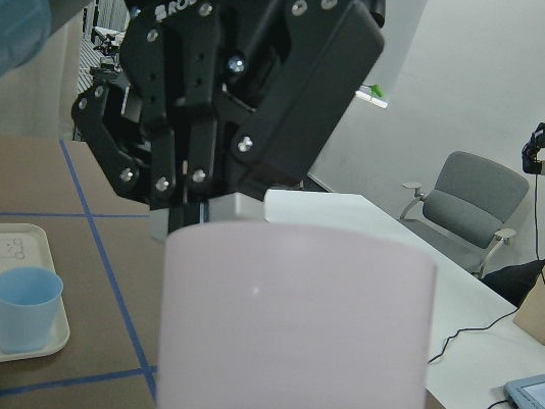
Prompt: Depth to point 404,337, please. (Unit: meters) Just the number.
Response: 0.14

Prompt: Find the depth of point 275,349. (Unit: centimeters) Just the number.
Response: 13

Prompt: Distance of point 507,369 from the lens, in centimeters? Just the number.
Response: 102

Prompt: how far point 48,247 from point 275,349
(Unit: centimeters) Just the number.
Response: 72

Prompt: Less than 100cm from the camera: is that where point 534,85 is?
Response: No.

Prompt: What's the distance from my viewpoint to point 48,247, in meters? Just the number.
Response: 0.75

